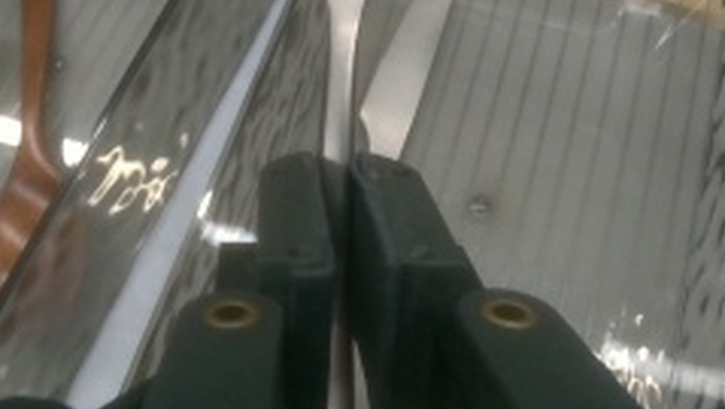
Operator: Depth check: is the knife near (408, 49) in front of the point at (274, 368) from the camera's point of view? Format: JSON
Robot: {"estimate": false}
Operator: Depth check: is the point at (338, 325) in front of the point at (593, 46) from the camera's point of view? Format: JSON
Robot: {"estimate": true}
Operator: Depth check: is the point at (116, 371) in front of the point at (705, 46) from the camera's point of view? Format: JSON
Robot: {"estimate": true}
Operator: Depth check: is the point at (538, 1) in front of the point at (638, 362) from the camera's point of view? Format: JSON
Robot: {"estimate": false}
